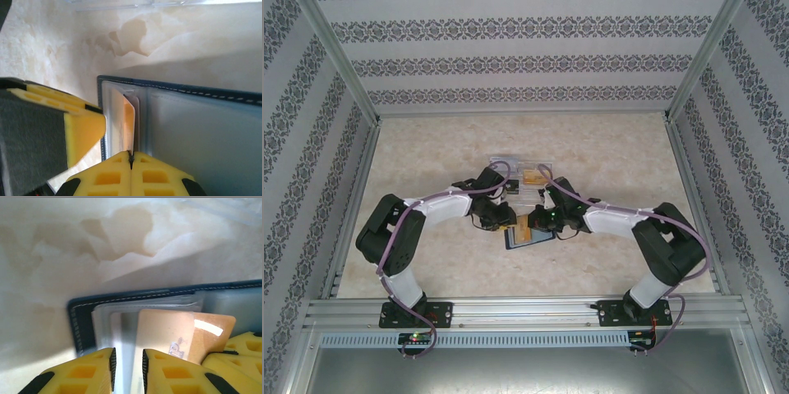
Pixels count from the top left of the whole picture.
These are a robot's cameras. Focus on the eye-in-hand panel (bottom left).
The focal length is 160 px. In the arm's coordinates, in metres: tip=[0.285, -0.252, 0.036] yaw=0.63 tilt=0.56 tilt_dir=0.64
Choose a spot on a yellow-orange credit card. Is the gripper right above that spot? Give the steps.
Yellow-orange credit card: at (172, 328)
Spot straight below the gripper: (122, 346)
Gap right in the picture ≈ 0.027 m
Gap up in the picture ≈ 0.013 m
Picture right, in the arm's axes = (cos(yaw), sin(yaw)) = (cos(0.63), sin(0.63)) = (0.808, 0.589)
Picture up, in the arm's axes = (-sin(yaw), cos(yaw)) = (-0.589, 0.808)
Move = gap right × picture right + gap up × picture up = 0.027 × (0.808, 0.589) + 0.013 × (-0.589, 0.808) = (0.014, 0.026) m
New position = tip + move = (0.285, -0.252) + (0.014, 0.026) = (0.299, -0.226) m
Length of the move = √(0.014² + 0.026²) = 0.030 m
Lined up (within 0.02 m)? 0.030 ≥ 0.02, so no
